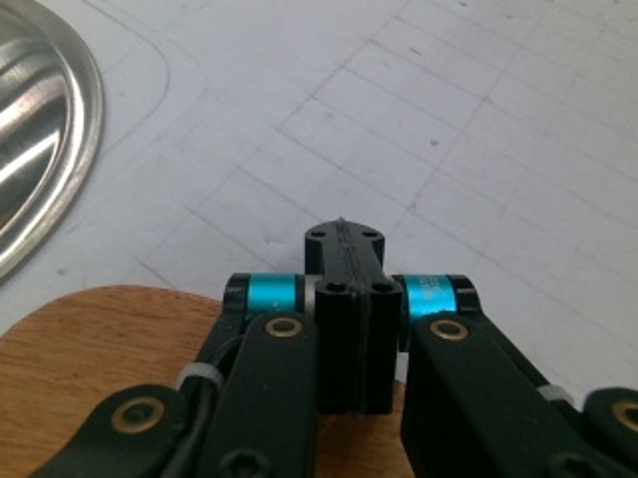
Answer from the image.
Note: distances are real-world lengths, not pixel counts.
Determine the distance from the point at 475,453 to the point at 479,110. Roughly is fine.
5 in
Determine the distance from the point at 593,114 to the point at 308,222. Roughly is fine.
5 in
Determine the distance from the point at 385,297 to the point at 208,361. Roughly is fine.
1 in
I'd like to know how much farther the point at 170,124 is than the point at 208,361 from where the camera is. Roughly is fine.
3 in
Estimate depth: the point at 308,222. Roughly is fine.
5 in
Is the point at 475,453 in front of the point at 479,110, as seen from the camera? Yes or no?
yes
How do the point at 385,297 and the point at 593,114 compare, which is closer to the camera?
the point at 385,297
